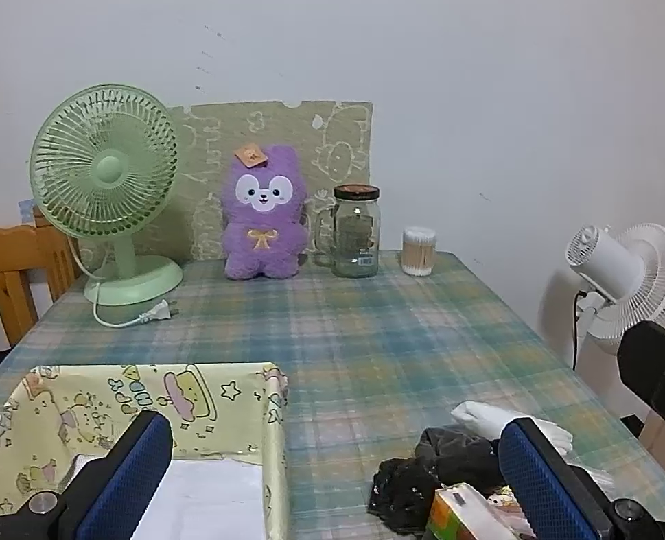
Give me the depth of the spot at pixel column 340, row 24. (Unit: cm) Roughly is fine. Around 65cm.
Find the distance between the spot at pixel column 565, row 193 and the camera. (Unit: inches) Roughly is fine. Depth: 32in.
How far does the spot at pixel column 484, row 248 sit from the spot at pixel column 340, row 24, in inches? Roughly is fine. Looks like 21in.
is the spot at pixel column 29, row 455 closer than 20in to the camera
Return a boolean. true
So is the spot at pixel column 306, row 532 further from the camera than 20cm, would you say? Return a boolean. true
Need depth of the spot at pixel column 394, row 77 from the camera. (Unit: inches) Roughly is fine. Approximately 28in.
